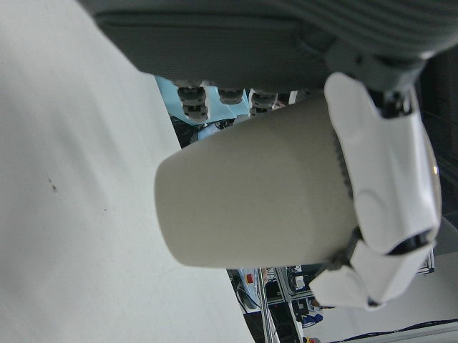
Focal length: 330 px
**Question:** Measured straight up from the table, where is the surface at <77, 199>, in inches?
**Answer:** The surface at <77, 199> is 0.0 inches above the table.

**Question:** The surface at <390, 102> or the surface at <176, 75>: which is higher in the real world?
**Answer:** The one that's higher is the surface at <390, 102>.

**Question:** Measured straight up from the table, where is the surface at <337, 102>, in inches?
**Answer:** The surface at <337, 102> is 6.8 inches above the table.

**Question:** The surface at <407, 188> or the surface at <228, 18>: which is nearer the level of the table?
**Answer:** The one that's lower is the surface at <228, 18>.

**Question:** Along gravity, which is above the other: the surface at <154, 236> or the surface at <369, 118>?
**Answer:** The one that's higher is the surface at <369, 118>.

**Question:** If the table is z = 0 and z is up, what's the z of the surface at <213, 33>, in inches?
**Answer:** Relative to the table, the height of the surface at <213, 33> is 5.9 inches.

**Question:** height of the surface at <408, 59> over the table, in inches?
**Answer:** Relative to the table, the height of the surface at <408, 59> is 7.3 inches.

